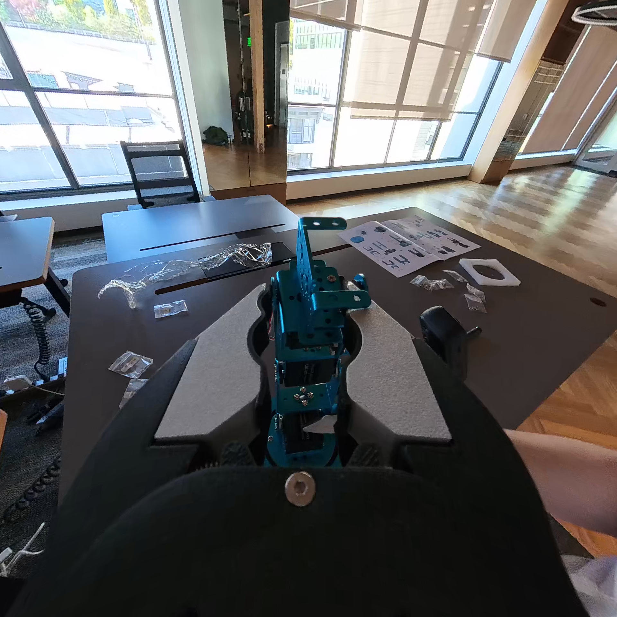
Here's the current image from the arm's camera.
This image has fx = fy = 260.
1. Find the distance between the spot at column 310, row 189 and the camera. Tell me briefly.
Close to 12.9 feet.
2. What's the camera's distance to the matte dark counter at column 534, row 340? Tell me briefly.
1.8 feet from the camera.
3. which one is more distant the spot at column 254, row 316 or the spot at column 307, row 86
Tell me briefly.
The spot at column 307, row 86, by depth.
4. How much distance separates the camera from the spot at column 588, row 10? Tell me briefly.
Depth: 7.3 feet.
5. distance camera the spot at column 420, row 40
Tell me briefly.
12.2 feet.
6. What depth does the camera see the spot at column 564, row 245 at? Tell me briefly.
About 11.6 feet from the camera.
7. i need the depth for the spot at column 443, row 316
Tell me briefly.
0.8 feet from the camera.
